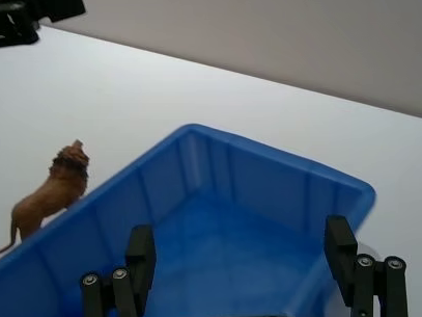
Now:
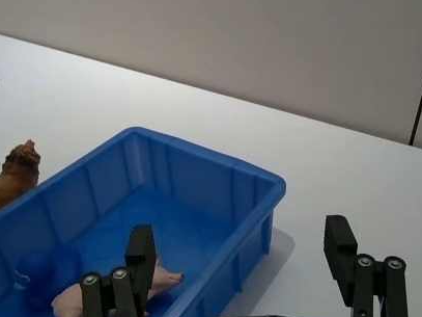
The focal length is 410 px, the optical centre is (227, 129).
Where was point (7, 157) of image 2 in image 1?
[55, 160]
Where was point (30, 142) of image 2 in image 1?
[78, 143]
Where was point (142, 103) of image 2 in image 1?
[193, 97]
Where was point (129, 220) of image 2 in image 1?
[187, 230]
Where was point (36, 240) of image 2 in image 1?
[88, 255]
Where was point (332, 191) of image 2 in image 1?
[418, 196]
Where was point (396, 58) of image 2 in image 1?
out of view
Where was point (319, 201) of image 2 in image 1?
[409, 210]
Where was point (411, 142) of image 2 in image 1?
out of view
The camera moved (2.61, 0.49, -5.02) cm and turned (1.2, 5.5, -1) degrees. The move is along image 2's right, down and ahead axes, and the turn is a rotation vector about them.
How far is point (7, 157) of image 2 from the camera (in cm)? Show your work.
In image 1: (55, 160)
Lens distortion: small
With the camera's turn undone = (55, 160) rotated by (-1.2, -5.5, 1) degrees = (6, 167)
Disparity in y = 167 - 157 = 10 px
Pixels from centre = 167 - 129 = 38 px
Depth = (focal length · move down - pixels from centre · move ahead) / disparity = (410 · 0.49 - 38 · (-5.02)) / 10 = (200.9 - (-190.76)) / 10 = 391.66 / 10 = 39.2 cm
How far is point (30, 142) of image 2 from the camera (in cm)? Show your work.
In image 1: (78, 143)
Lens distortion: small
With the camera's turn undone = (78, 143) rotated by (-1.2, -5.5, 1) degrees = (31, 149)
Disparity in y = 149 - 142 = 7 px, too small to triangulate
Estimated depth ≈ 40.6 cm
